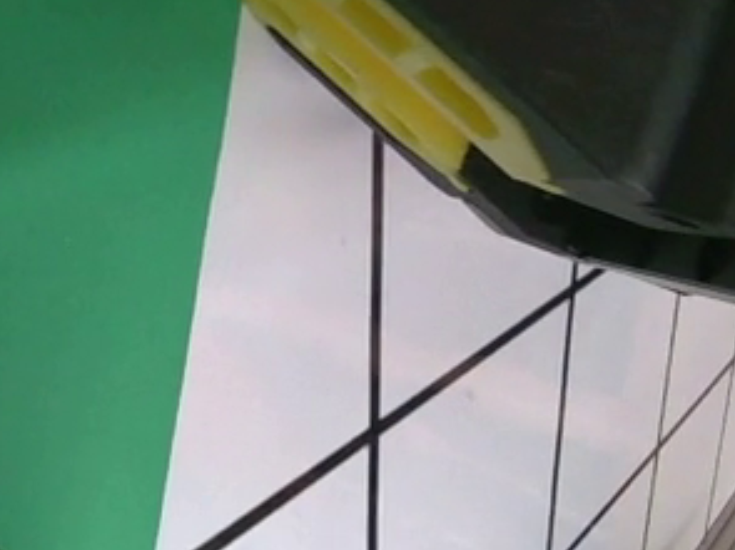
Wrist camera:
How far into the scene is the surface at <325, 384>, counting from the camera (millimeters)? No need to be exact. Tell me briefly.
Approximately 191 mm.
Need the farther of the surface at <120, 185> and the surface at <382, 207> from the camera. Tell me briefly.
The surface at <382, 207> is deeper.
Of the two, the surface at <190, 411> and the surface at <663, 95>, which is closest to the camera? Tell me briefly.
Closer: the surface at <663, 95>
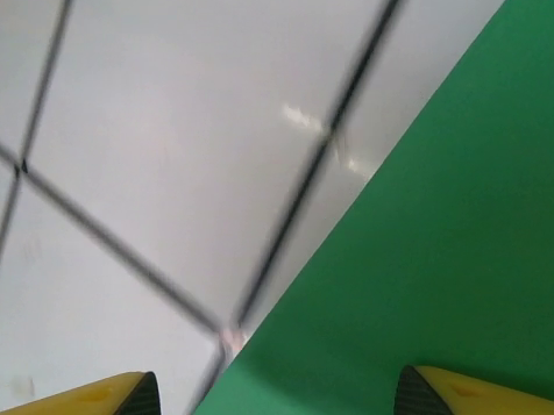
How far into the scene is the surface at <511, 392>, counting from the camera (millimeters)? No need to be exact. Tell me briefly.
Approximately 76 mm.
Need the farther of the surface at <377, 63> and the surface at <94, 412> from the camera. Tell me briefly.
The surface at <377, 63> is deeper.
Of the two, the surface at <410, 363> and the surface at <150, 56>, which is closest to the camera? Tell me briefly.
Closer: the surface at <410, 363>
